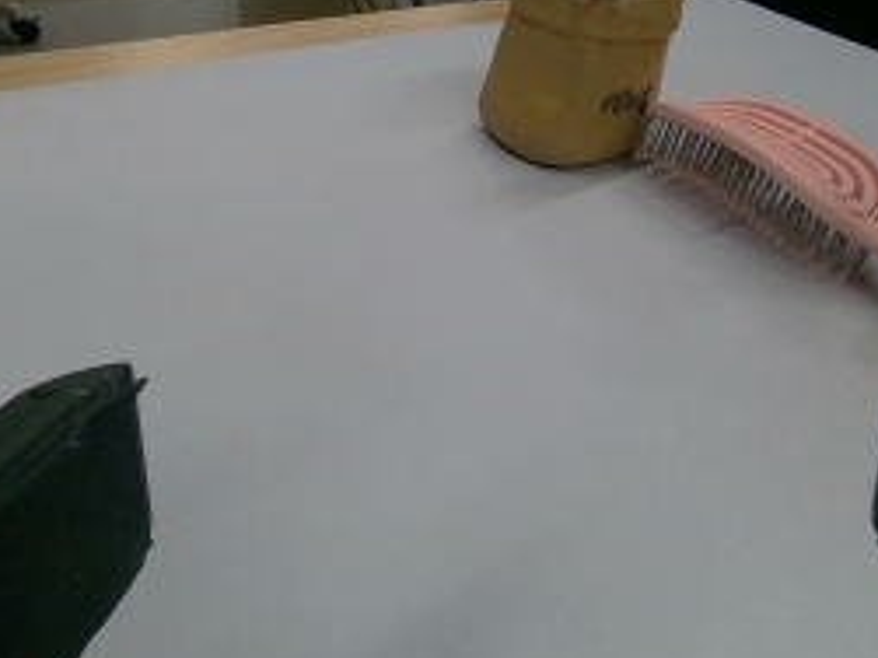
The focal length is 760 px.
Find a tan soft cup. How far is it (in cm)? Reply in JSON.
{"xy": [571, 85], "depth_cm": 32.7}
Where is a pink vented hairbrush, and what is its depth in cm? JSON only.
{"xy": [799, 176], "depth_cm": 30.2}
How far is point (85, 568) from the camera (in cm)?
7.4
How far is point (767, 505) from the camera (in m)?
0.210
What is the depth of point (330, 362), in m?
0.233
